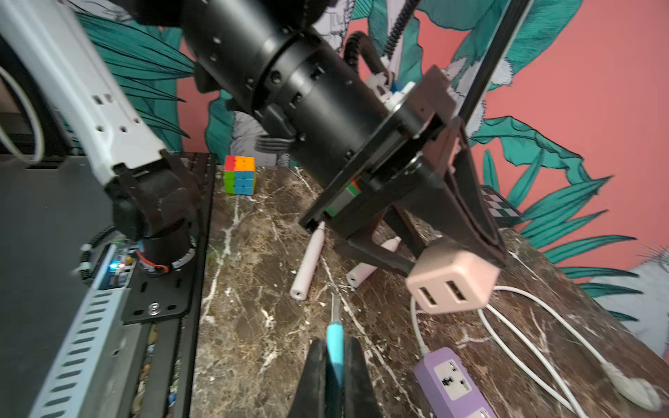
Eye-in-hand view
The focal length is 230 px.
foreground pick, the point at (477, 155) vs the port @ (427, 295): port @ (427, 295)
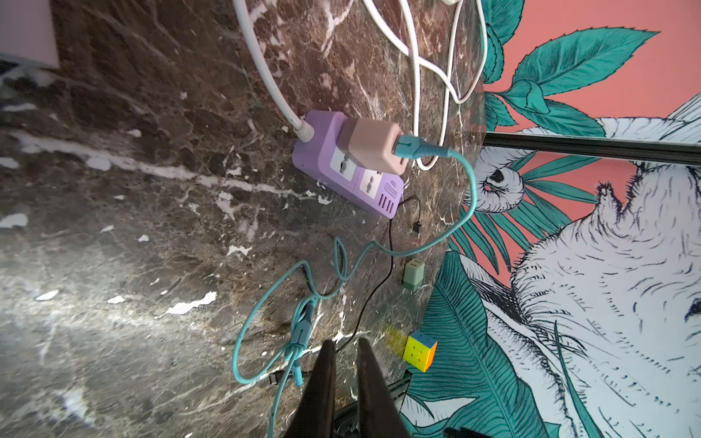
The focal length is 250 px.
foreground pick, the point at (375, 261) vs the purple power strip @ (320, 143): purple power strip @ (320, 143)
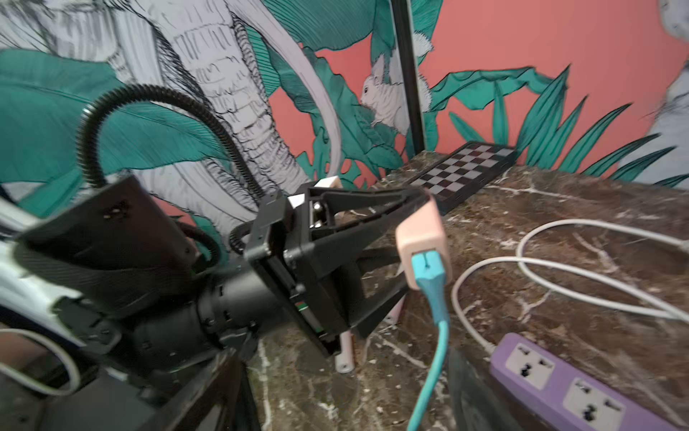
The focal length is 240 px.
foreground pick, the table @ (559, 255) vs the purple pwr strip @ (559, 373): purple pwr strip
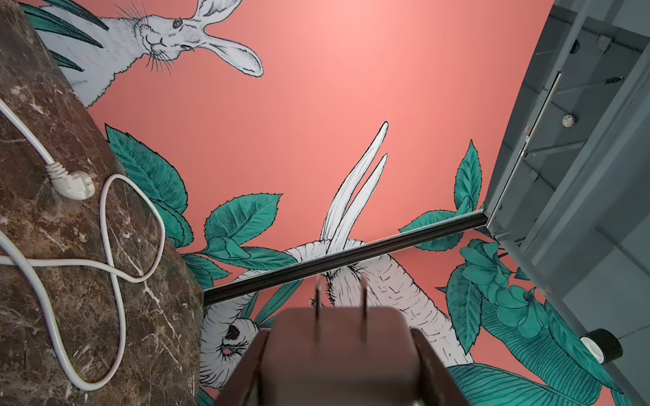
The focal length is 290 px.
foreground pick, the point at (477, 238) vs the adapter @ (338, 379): adapter @ (338, 379)
